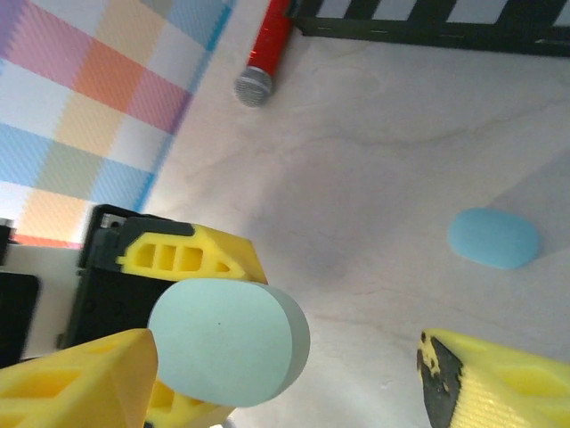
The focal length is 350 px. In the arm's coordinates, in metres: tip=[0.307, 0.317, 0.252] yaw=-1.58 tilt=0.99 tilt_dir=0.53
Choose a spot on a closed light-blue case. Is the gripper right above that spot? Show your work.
Closed light-blue case: at (492, 238)
Spot straight below the gripper: (476, 338)
Error right in the image ~ 0.027 m
Error up in the image ~ 0.069 m
Image right, in the arm's axes = (cos(yaw), sin(yaw)) = (cos(-1.58), sin(-1.58)) = (-0.009, -1.000)
Image up, in the arm's axes = (-sin(yaw), cos(yaw)) = (1.000, -0.009)
Move = error right * image right + error up * image up = 0.027 * (-0.009, -1.000) + 0.069 * (1.000, -0.009) = (0.069, -0.028) m
Target = tip + move = (0.307, 0.317) + (0.069, -0.028) = (0.376, 0.289) m
Distance to move = sqrt(0.069**2 + (-0.028)**2) = 0.074 m
Lined up (within 0.02 m)? 0.074 >= 0.02, so no
